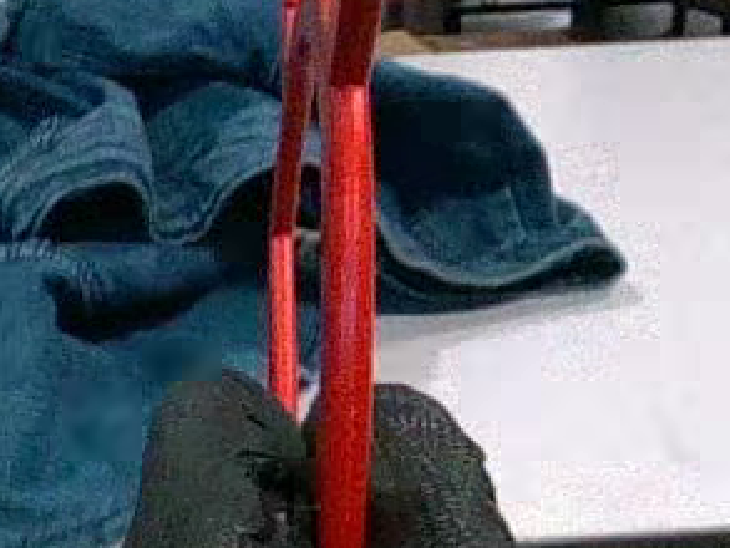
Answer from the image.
**Any idea how far the point at (x=424, y=287) is from the red bar at (x=347, y=367)?
A. 27 in
B. 7 in
C. 14 in**
C

**Any idea how far the point at (x=26, y=3) is from the point at (x=576, y=404)?
A. 14 in
B. 10 in**
B

**Any idea how far the point at (x=683, y=397) is from the point at (x=165, y=205)?
A. 8 in
B. 17 in**
A

